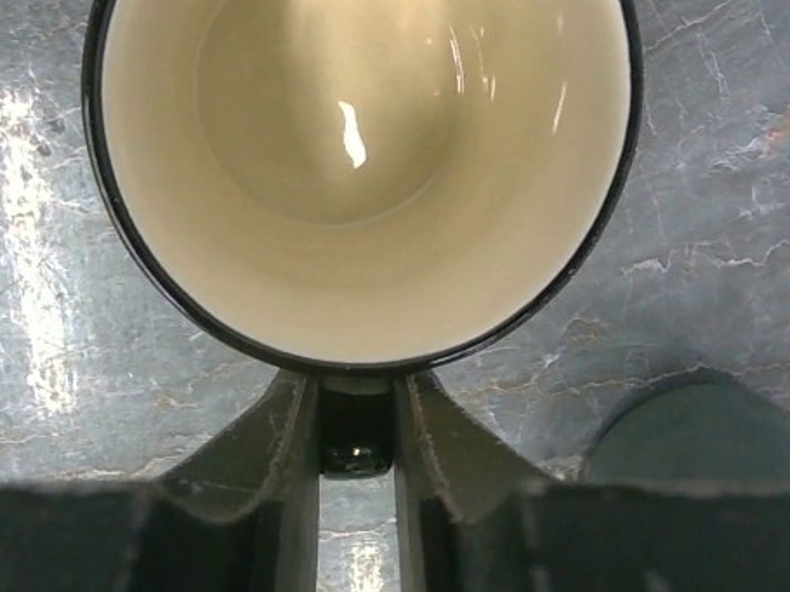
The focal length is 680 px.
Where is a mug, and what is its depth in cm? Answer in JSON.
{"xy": [362, 61], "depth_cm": 16.7}
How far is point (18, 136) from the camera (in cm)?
17.8
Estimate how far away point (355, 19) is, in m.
0.164
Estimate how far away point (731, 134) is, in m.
0.207
